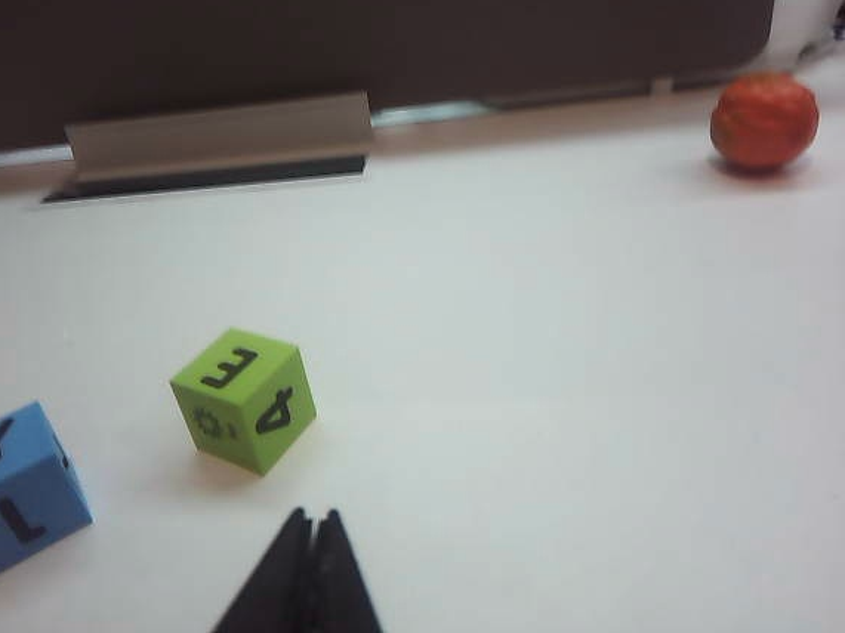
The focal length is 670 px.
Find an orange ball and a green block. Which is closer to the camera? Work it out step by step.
Orange ball: at (764, 122), depth ≈ 52.1 cm
Green block: at (244, 397), depth ≈ 33.7 cm
Comparison: 33.7 < 52.1
Closer to the camera: green block
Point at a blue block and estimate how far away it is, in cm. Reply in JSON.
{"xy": [11, 491], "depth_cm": 31.8}
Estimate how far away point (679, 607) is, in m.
0.266
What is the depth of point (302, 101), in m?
0.750
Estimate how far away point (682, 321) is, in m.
0.413
